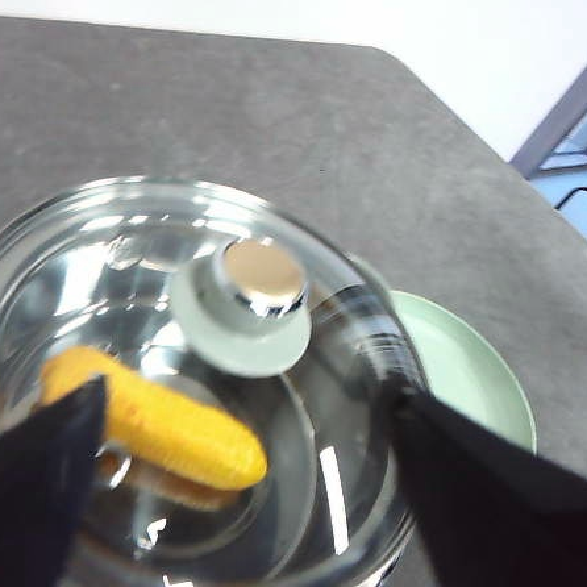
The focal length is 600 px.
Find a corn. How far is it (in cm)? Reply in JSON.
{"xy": [163, 428], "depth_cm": 29.8}
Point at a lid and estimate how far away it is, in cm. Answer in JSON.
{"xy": [237, 309], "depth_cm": 25.1}
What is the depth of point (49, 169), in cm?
54.9
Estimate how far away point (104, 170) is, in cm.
57.5
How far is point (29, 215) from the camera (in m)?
0.305
